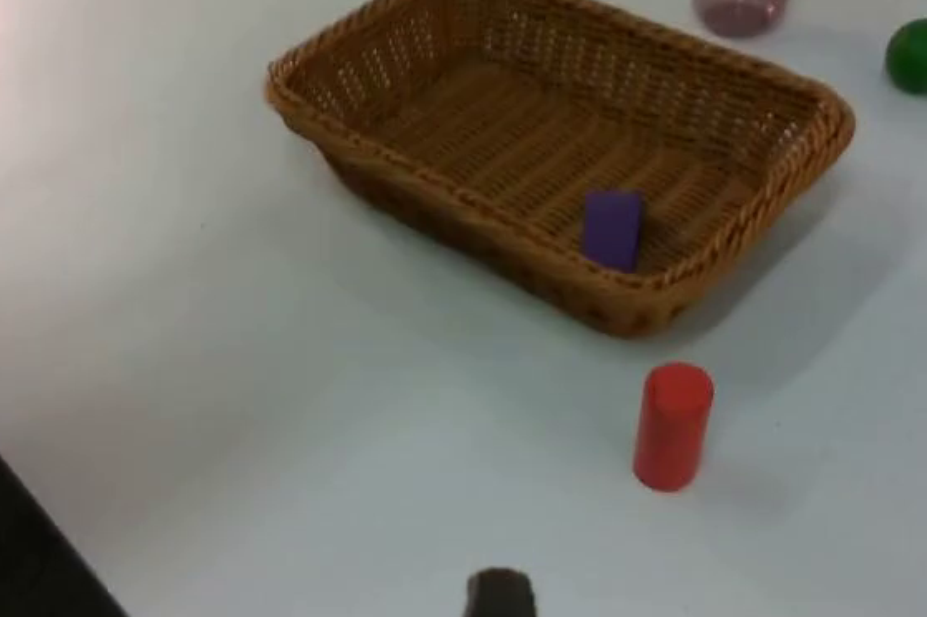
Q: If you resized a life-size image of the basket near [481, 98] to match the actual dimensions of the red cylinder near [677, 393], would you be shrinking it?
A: yes
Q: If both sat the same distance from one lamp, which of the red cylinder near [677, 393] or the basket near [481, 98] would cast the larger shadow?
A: the basket
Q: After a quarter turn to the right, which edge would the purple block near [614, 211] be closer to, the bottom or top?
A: bottom
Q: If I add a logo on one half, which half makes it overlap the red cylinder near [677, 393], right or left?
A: right
